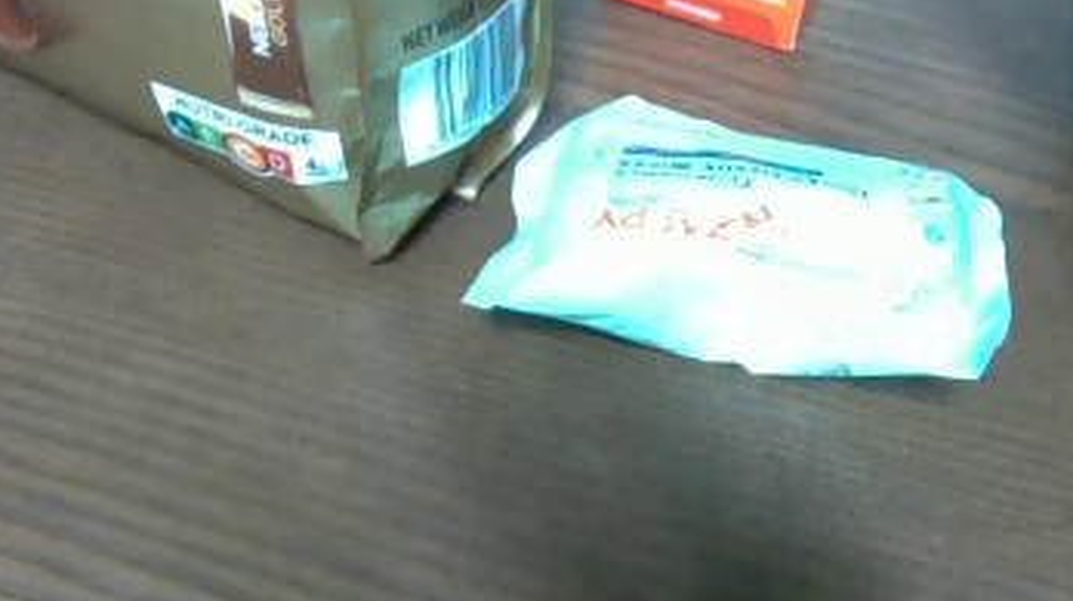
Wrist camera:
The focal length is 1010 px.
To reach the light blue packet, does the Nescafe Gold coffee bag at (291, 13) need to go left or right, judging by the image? right
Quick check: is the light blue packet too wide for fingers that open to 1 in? yes
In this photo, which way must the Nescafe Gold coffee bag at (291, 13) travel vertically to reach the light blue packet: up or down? down
